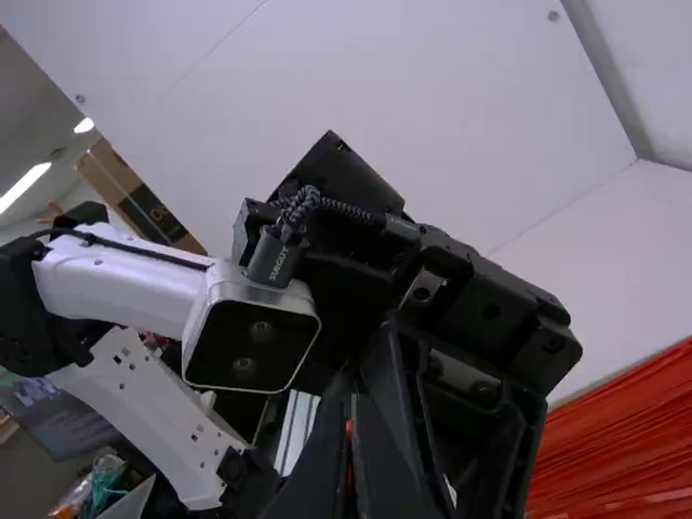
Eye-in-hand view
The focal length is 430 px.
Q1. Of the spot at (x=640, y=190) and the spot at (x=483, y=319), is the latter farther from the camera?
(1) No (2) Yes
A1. 1

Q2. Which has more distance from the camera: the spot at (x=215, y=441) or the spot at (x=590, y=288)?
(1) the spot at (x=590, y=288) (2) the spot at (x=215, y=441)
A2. 1

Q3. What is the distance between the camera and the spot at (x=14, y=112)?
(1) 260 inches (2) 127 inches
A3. 2

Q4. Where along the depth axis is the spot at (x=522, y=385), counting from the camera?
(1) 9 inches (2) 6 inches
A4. 2

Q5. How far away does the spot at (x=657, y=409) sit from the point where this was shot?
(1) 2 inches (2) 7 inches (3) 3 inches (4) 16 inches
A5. 4

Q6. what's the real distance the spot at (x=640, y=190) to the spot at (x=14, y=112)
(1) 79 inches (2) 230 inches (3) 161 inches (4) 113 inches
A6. 3

